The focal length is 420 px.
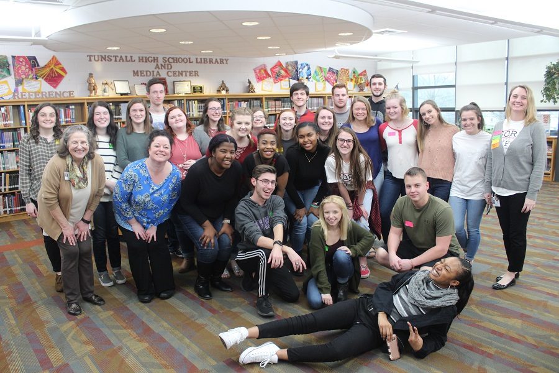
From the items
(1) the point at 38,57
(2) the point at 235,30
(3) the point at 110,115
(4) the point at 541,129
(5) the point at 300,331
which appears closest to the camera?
(5) the point at 300,331

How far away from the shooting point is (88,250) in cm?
312

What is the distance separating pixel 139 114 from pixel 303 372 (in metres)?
2.45

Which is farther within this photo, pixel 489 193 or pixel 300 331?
pixel 489 193

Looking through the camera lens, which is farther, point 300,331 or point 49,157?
point 49,157

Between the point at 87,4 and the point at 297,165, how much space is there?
2801mm

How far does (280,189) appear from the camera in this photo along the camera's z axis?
11.4 feet

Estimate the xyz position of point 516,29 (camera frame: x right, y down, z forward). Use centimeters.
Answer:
(376, -249, 672)

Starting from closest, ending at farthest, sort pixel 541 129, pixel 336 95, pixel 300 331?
pixel 300 331 < pixel 541 129 < pixel 336 95

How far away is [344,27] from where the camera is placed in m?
5.23

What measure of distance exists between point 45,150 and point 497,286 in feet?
12.8

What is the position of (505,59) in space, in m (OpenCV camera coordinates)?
(4.75, -2.65, 8.89)

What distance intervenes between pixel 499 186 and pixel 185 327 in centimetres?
250

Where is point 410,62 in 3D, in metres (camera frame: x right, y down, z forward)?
(3.27, -3.10, 10.58)

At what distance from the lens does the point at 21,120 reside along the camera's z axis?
6.21 m

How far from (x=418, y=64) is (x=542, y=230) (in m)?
6.87

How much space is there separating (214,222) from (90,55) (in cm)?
514

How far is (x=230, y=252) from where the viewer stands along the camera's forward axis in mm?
3400

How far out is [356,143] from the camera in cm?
349

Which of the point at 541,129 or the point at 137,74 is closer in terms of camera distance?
the point at 541,129

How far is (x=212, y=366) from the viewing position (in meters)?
2.42

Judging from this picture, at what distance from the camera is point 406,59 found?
10.3 m

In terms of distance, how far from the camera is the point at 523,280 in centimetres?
350
